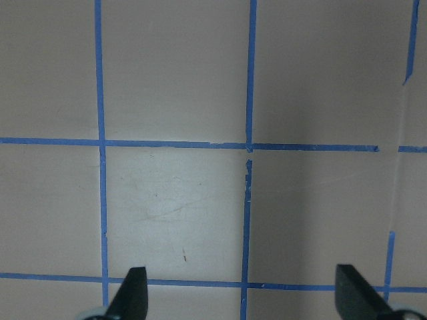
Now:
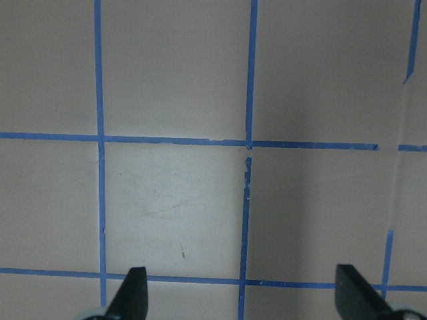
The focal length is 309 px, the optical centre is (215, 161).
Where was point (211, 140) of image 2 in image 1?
[211, 143]
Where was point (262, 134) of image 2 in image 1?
[262, 137]
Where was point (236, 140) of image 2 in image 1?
[236, 143]
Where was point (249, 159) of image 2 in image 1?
[249, 161]
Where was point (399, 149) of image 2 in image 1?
[400, 150]
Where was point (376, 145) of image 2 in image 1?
[376, 147]
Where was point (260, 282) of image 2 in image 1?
[262, 285]
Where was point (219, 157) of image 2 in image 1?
[220, 160]
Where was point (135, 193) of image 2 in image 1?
[136, 197]
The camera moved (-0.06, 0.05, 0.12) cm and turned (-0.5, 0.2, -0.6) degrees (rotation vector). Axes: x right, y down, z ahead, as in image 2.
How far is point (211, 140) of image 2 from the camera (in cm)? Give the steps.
Same point in image 1: (211, 143)
Lens distortion: small
Corrected for the turn = (211, 143) rotated by (0.5, -0.2, 0.6) degrees = (210, 140)
Disparity in x = 210 - 211 = -1 px, too small to triangulate
Estimated depth ≈ 49.7 cm
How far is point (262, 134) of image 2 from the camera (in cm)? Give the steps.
Same point in image 1: (262, 137)
Lens distortion: small
Corrected for the turn = (262, 137) rotated by (0.5, -0.2, 0.6) degrees = (261, 135)
Disparity in x = 261 - 262 = -1 px, too small to triangulate
Estimated depth ≈ 49.3 cm
